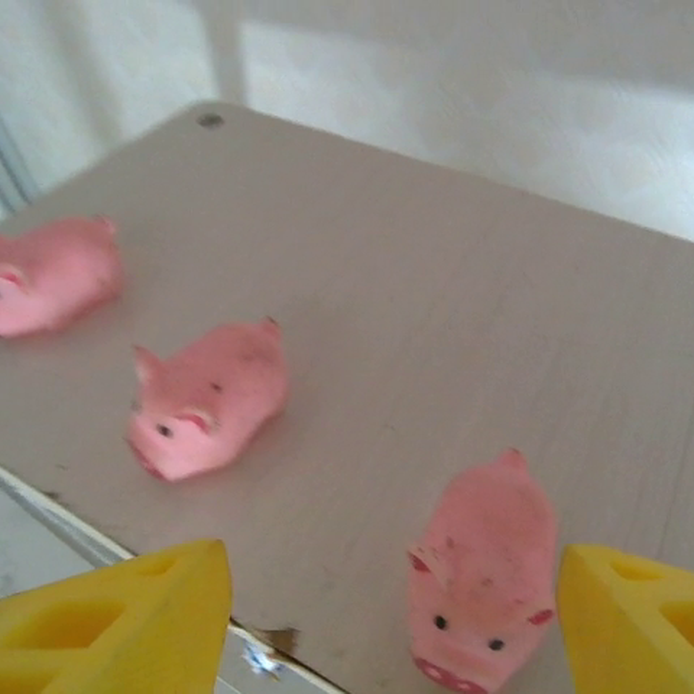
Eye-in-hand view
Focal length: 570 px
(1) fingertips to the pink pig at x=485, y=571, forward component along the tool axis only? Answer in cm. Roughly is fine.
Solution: 2 cm.
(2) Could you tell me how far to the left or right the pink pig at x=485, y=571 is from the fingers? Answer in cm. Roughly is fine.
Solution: Right 2 cm.
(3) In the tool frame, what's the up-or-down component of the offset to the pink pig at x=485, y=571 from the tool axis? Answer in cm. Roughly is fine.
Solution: Down 2 cm.
